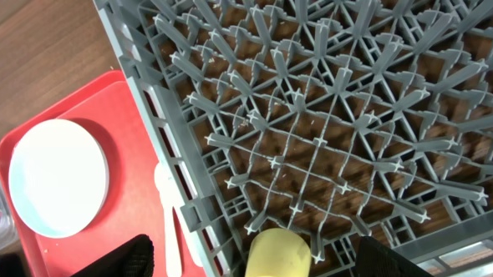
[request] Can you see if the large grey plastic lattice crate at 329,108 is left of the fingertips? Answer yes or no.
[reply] no
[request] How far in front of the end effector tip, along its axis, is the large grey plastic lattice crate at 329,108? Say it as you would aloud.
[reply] twenty-seven centimetres
